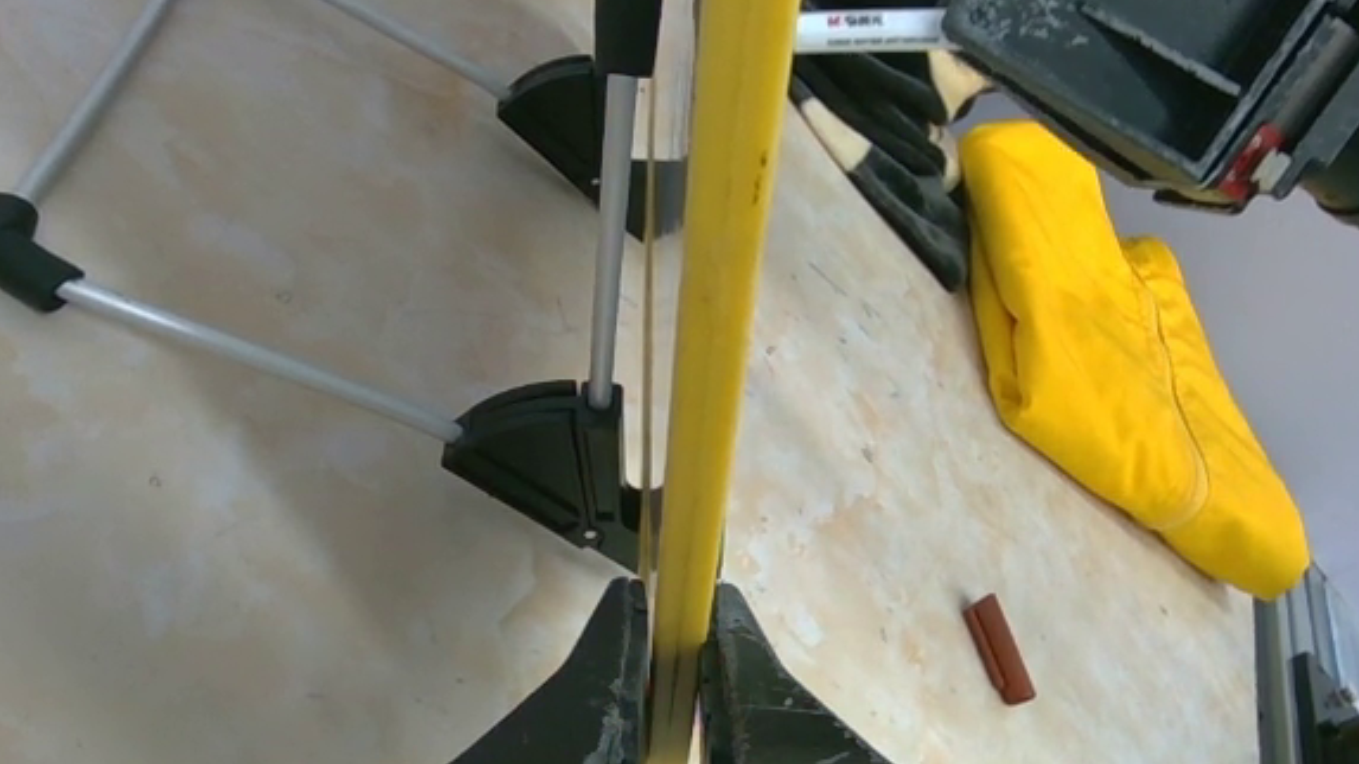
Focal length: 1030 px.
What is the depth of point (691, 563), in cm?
11.0
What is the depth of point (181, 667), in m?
0.18
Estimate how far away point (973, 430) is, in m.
0.49
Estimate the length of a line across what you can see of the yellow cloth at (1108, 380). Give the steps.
Real span ≈ 29.5 cm
Opposite edges: (984, 126), (1200, 567)
Apparent span = √((1200 − 984)² + (567 − 126)²) = 491 px
